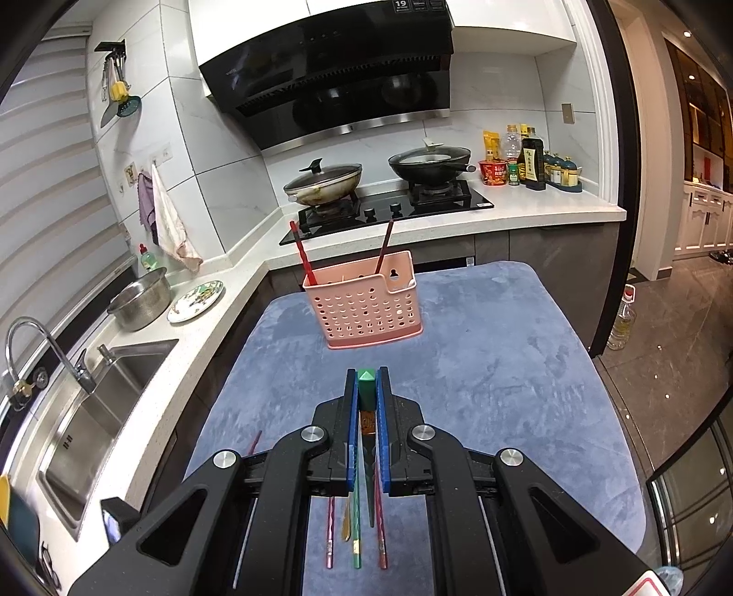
Input: Estimate how far from the lens the steel mixing bowl seen at (140, 299) is. Give it in m. Reply in plain English.
Output: The steel mixing bowl seen at (140, 299) sits about 0.677 meters away.
Input: I need the actual distance from the patterned plate seen at (196, 300) to the speckled white counter seen at (216, 321), not the on-screen one. Give it in m. Reply in plain English.
Output: roughly 0.192 meters
Input: Please tell me the depth of the speckled white counter seen at (216, 321) as seen from the camera. Give it in m. Reply in plain English.
Output: Maybe 0.622 meters.
Input: Which is nearer in depth, the patterned plate seen at (196, 300) or pixel (240, 245)? Reply in plain English.
Output: It looks like the patterned plate seen at (196, 300) is nearer.
Input: The perforated pink plastic basket seen at (364, 305) — depth, in m? Reply in plain English.
Output: I'd say 0.483 meters.
Input: depth of the green chopstick seen at (365, 390)
Give it in m. Reply in plain English.
Output: Roughly 0.106 meters from the viewpoint.
Input: Can you tell how far pixel (326, 161) is from the camera, in m? Reply in plain English.
Output: It's 1.223 meters away.
